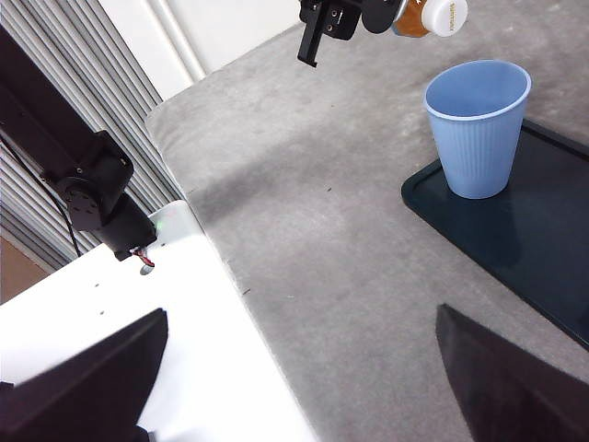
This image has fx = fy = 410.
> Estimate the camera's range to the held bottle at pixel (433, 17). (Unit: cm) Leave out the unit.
36.3
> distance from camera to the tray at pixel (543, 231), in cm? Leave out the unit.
36.3
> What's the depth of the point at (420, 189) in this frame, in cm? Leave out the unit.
44.3
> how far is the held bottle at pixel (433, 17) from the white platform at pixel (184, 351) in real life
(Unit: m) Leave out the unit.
0.385
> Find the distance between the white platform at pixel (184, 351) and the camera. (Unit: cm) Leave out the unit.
41.1
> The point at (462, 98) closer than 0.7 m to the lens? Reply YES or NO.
YES.
